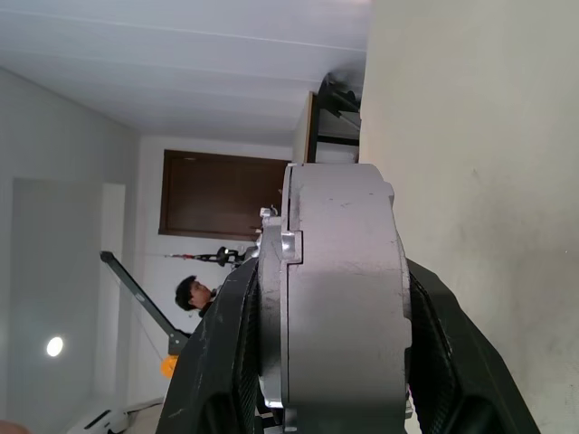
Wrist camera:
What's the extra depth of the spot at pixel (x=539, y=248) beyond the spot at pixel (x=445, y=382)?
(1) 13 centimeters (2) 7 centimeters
1
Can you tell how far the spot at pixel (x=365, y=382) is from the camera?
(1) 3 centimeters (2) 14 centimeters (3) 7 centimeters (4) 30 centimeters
3
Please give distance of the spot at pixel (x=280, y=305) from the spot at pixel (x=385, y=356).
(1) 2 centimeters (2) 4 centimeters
1
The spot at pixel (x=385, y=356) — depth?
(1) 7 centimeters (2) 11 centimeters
1
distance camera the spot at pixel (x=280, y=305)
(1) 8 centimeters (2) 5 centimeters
1
